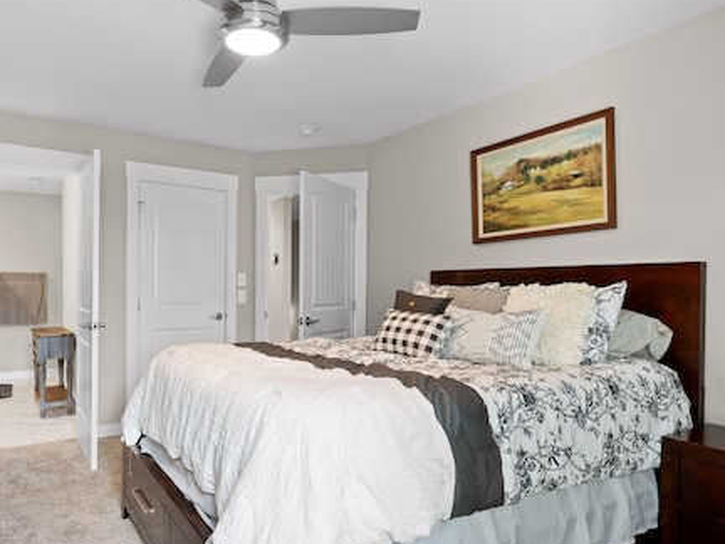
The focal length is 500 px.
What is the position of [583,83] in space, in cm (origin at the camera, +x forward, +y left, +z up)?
(300, -118, 103)

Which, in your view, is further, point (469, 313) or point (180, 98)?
point (180, 98)

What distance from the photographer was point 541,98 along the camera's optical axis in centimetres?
319

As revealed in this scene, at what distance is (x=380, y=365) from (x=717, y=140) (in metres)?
1.83

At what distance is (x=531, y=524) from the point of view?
5.83ft

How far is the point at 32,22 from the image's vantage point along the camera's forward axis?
2261mm

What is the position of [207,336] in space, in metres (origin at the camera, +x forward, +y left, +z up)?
(4.26, 1.37, -0.57)

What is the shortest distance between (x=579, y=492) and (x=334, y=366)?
3.32ft

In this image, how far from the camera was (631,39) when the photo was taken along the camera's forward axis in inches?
110

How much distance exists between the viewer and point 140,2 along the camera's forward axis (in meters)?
2.17

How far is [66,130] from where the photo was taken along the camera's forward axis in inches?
143

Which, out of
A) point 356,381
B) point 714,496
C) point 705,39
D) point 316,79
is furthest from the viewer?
point 316,79

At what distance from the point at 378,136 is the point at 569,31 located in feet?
5.86

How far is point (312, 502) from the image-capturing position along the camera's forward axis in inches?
47.8

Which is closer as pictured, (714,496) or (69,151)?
(714,496)

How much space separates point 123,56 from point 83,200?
1324mm

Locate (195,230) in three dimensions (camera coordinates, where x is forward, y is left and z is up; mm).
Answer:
(4223, 1455, 353)

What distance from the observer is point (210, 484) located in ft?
4.99

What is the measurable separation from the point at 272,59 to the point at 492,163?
1.53 meters

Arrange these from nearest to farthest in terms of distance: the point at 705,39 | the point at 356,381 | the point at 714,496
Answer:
the point at 356,381, the point at 714,496, the point at 705,39

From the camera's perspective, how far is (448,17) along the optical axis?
97.0 inches

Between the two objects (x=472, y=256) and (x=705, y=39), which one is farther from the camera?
(x=472, y=256)

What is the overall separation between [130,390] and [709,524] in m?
3.67
